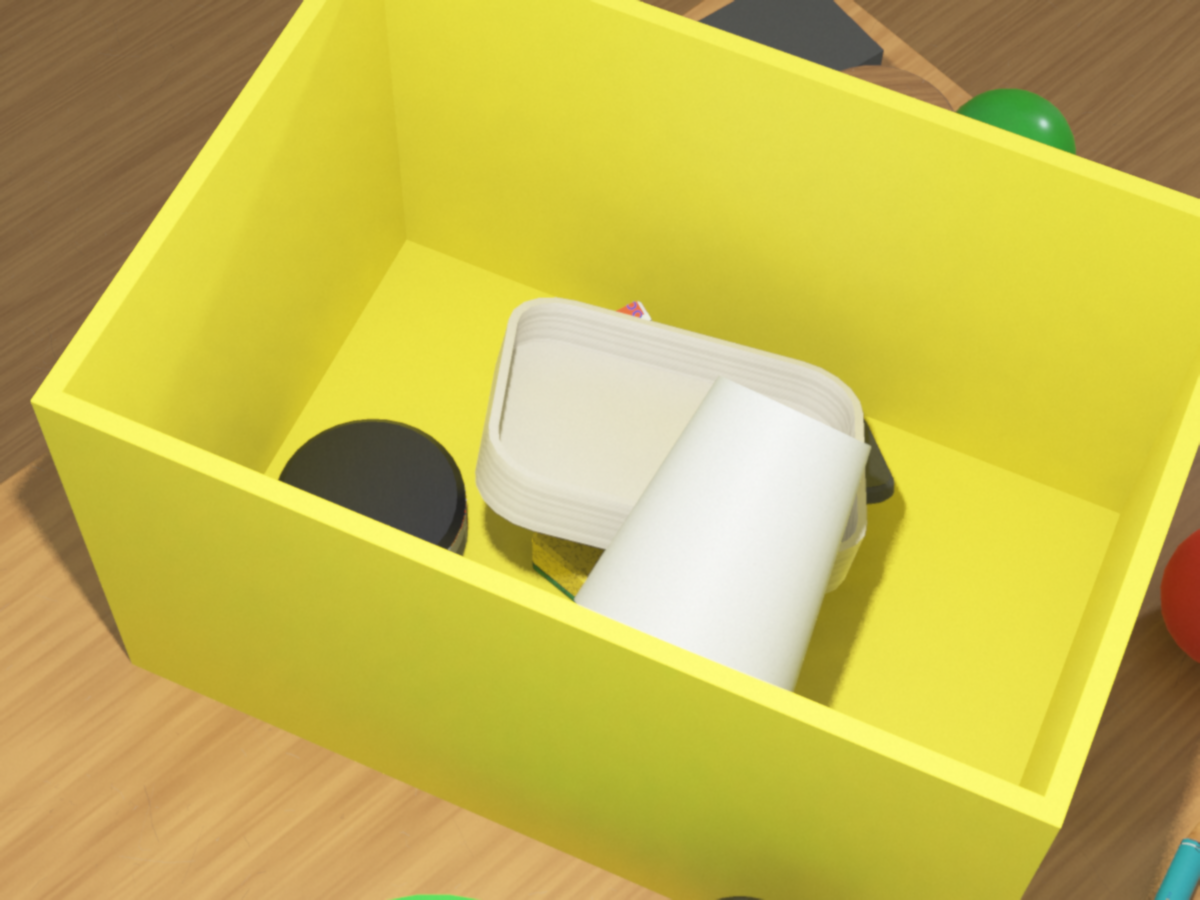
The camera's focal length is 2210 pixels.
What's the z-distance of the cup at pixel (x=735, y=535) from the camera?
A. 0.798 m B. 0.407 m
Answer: A
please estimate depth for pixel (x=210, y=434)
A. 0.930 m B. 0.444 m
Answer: A
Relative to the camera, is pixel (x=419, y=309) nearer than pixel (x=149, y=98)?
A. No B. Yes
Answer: B
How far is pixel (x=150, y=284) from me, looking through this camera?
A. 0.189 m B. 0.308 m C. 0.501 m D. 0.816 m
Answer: D
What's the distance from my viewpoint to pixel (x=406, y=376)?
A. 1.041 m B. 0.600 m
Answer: A
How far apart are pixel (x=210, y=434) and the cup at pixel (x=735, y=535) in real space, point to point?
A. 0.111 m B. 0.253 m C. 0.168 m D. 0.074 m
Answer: B
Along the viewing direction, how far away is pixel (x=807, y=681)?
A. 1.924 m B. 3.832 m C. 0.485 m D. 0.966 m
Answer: D
